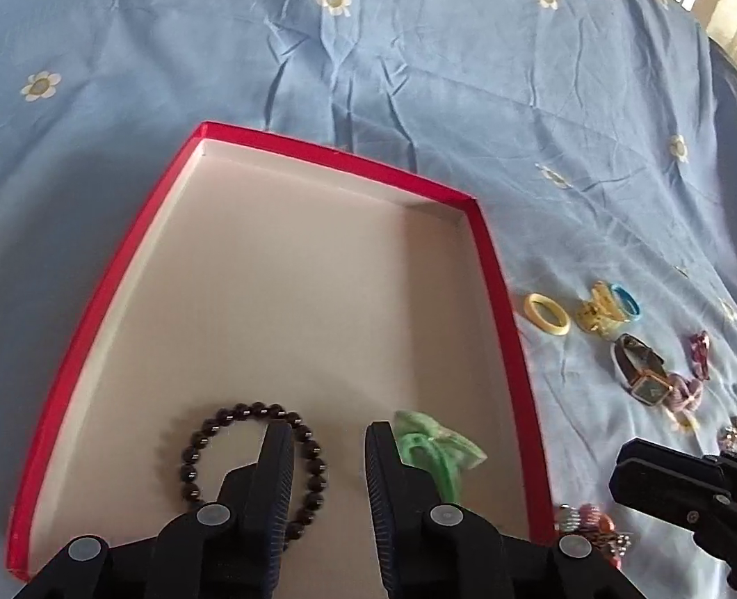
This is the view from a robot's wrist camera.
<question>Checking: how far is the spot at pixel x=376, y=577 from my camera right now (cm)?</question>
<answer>Looks like 14.8 centimetres.</answer>
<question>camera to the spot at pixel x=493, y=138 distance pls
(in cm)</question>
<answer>The depth is 47.2 centimetres.</answer>
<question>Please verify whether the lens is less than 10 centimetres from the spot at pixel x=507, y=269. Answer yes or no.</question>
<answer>No</answer>
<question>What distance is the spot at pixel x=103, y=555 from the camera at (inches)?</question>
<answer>2.2 inches.</answer>
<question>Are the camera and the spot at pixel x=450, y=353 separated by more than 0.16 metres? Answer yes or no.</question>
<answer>Yes</answer>
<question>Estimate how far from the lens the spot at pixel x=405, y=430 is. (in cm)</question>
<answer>I'd say 18.7 centimetres.</answer>
